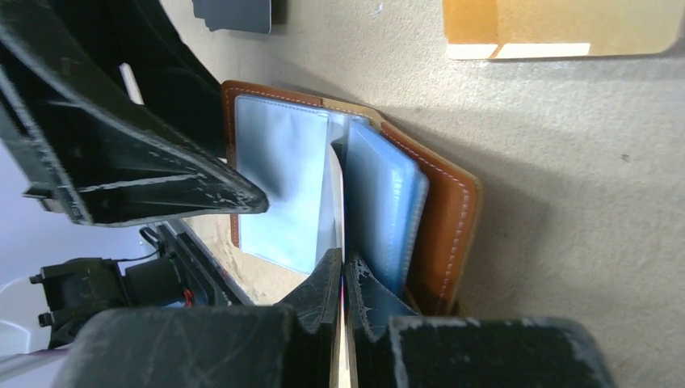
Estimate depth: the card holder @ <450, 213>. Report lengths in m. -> 0.113
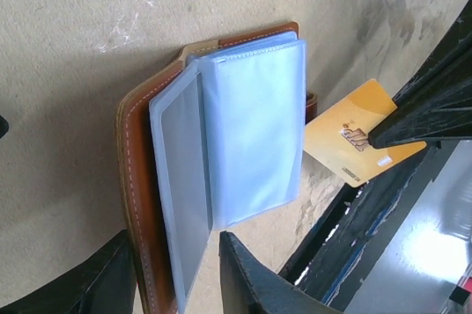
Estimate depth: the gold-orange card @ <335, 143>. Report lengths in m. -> 0.227
